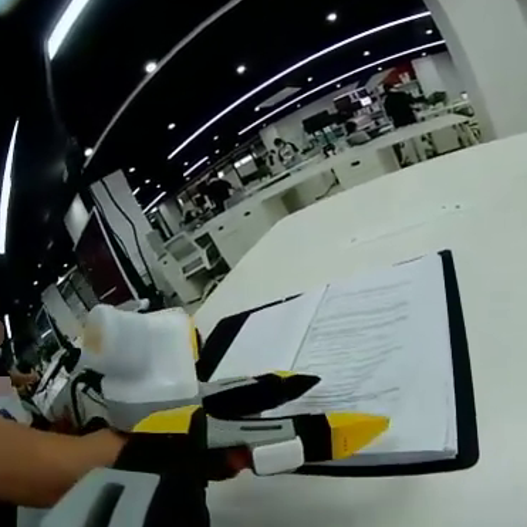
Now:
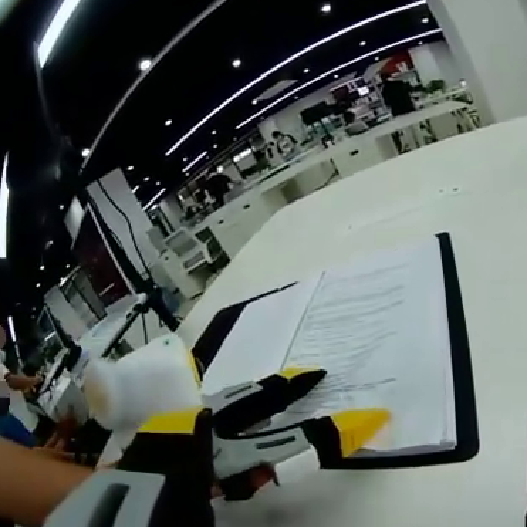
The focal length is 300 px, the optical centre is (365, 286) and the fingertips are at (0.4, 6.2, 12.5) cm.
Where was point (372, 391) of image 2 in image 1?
[376, 400]
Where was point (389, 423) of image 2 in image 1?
[389, 429]
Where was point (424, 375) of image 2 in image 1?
[426, 386]
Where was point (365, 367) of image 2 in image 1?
[371, 379]
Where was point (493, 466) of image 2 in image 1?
[493, 472]
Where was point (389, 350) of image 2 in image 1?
[394, 363]
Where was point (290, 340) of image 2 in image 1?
[296, 351]
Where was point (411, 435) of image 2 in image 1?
[412, 441]
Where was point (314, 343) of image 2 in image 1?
[319, 353]
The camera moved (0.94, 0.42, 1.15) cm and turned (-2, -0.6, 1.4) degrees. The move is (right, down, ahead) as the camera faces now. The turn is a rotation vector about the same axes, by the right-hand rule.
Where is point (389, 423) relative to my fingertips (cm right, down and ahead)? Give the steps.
Same point in image 1: (389, 429)
Lens distortion: too large to triangulate
Estimated depth ≈ 20.7 cm
Right of the camera ≈ 1.8 cm
Down from the camera ≈ 10.2 cm
From the fingertips = (right, down, depth) − fingertips = (1.8, 10.2, 20.7) − (0.4, 6.2, 12.5) = (1.4, 4.0, 8.2) cm
Would closing now pinch that exact spot? no
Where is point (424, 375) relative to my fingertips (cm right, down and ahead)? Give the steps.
Same point in image 1: (426, 386)
Lens distortion: small
Corrected for the turn = (426, 386) rotated by (2, 0.6, -1.4) degrees = (431, 373)
Shift in x = 431 − 424 = 7 px, too small to triangulate
Estimated depth ≈ 23.0 cm
Right of the camera ≈ 4.7 cm
Down from the camera ≈ 7.1 cm
From the fingertips = (right, down, depth) − fingertips = (4.7, 7.1, 23.0) − (0.4, 6.2, 12.5) = (4.3, 0.9, 10.5) cm
Would closing now pinch that exact spot? no
